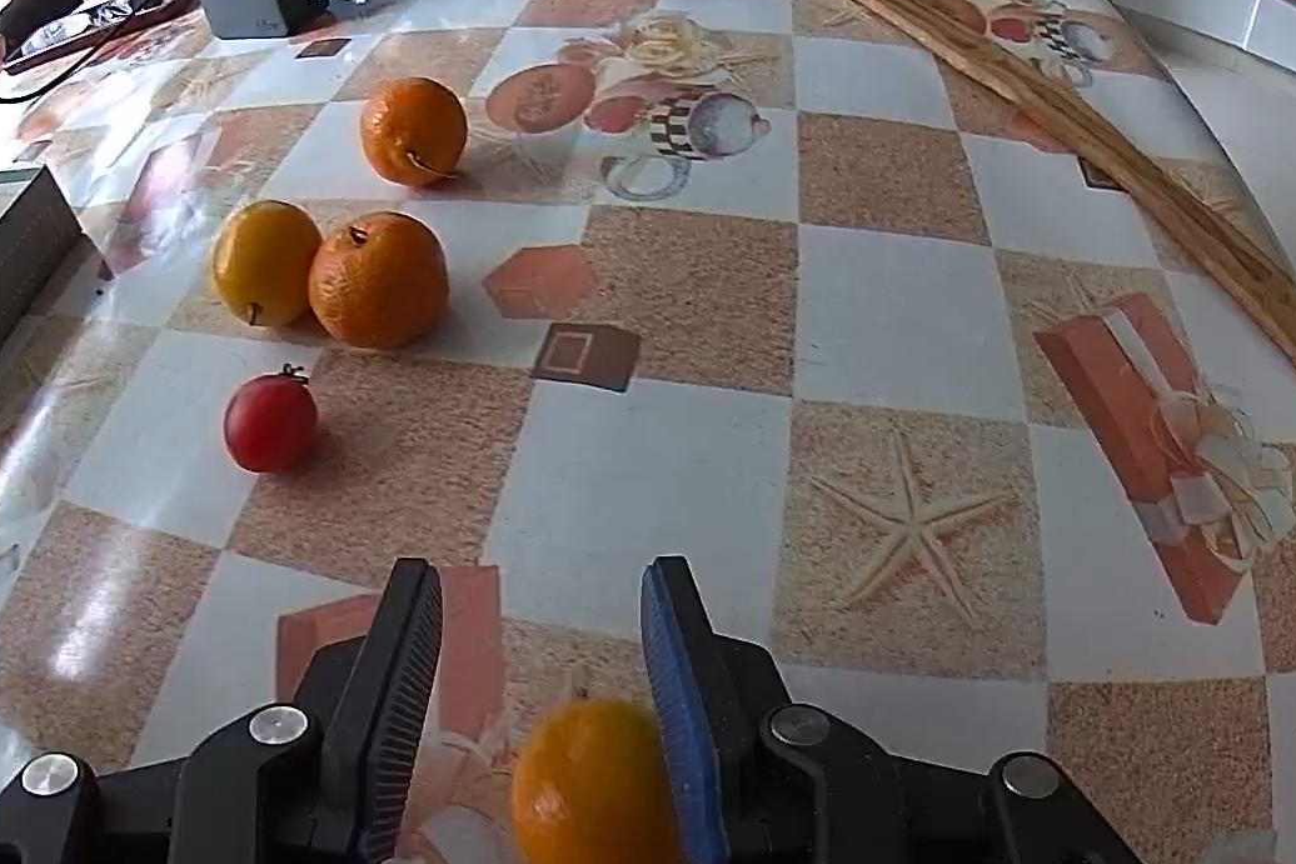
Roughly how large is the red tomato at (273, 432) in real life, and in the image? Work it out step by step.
True size ≈ 2.3 cm
Opposite edges: (254, 378), (286, 467)
Size in the image = sqrt((286 - 254)^2 + (467 - 378)^2) = 95 px
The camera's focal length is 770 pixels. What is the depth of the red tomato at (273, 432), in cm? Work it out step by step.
Distance = focal length * true size / size in the image = 770 * 2.3 / 95 = 18.6 cm
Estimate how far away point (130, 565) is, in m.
0.174
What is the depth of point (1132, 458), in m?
0.150
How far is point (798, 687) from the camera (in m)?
0.136
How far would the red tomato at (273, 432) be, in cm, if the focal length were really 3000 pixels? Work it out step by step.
Distance = focal length * true size / size in the image = 3000 * 2.3 / 95 = 72.6 cm
